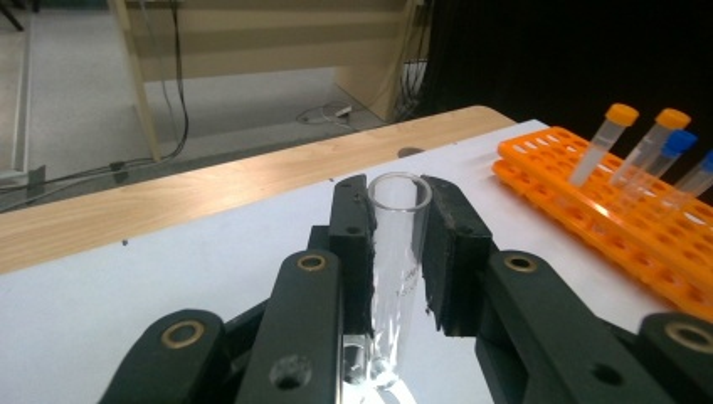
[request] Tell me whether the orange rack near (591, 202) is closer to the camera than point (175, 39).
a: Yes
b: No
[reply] a
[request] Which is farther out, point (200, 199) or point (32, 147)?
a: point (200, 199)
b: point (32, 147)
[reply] b
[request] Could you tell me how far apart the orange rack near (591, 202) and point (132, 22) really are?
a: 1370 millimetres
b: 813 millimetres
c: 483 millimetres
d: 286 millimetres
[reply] a
